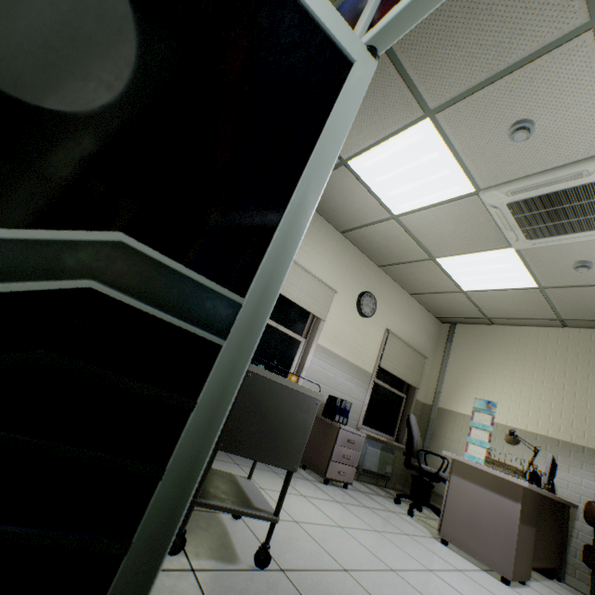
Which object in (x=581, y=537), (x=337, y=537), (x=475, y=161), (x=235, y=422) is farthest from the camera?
(x=581, y=537)

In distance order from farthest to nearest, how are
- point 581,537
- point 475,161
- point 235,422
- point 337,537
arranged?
1. point 581,537
2. point 475,161
3. point 337,537
4. point 235,422

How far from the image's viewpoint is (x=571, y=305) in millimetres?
4113

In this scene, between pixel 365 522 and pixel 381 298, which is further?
pixel 381 298

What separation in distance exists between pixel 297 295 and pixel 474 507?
118 inches

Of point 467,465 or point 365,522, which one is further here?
point 467,465

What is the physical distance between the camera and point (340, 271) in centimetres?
460

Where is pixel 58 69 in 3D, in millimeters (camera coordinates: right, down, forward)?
(-476, -454, 592)

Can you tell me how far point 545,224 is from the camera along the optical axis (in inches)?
117

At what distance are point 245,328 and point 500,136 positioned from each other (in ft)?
9.31

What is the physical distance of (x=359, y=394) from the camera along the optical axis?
15.6ft

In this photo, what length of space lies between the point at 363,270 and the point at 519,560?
3.72m

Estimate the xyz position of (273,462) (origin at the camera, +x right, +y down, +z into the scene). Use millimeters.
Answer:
(-121, 841, 1517)

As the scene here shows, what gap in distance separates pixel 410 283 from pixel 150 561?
520 cm

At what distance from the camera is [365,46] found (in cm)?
106

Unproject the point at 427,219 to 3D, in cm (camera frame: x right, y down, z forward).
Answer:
(158, -95, 363)

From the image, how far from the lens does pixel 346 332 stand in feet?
15.2

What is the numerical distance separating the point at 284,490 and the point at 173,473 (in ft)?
3.67

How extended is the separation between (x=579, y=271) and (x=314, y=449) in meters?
3.76

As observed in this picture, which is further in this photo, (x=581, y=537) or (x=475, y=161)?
(x=581, y=537)

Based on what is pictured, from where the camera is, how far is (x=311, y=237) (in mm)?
4285

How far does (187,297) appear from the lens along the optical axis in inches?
26.6

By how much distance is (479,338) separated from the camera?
5.57 m
